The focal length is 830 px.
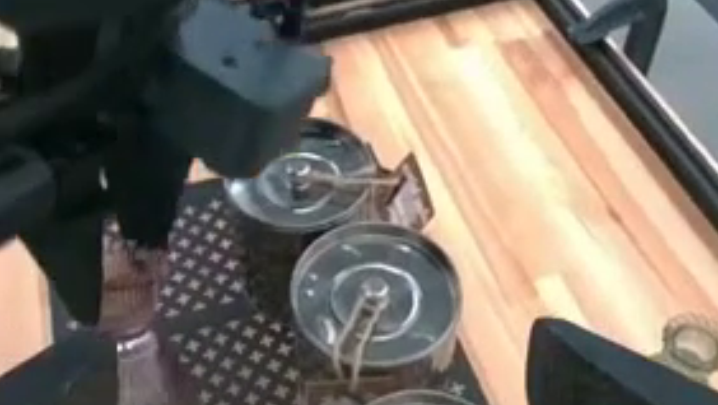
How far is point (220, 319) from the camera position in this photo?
45.9 centimetres

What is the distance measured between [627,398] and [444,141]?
66.6 centimetres

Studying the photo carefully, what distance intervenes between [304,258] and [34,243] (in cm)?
12.7

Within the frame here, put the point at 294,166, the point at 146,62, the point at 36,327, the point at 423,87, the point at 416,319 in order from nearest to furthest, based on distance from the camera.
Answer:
the point at 146,62 → the point at 416,319 → the point at 294,166 → the point at 36,327 → the point at 423,87

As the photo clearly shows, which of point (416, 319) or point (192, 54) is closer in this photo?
point (192, 54)

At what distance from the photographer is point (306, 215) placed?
0.402 meters

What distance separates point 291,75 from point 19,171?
9.4 cm

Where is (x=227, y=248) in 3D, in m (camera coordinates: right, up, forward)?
(-0.080, -0.028, 0.494)

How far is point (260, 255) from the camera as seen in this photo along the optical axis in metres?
0.416

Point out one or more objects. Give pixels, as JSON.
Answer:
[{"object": "olive-green glass holder", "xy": [696, 345]}]

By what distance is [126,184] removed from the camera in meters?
0.334

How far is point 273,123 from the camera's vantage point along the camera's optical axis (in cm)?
27.0

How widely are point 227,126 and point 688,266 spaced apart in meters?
0.489

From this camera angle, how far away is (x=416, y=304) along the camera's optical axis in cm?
36.9

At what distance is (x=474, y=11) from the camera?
865 mm

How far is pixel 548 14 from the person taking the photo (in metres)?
0.863

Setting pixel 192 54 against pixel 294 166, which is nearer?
pixel 192 54

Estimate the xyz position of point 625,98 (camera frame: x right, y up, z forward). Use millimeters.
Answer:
(233, 92, 768)
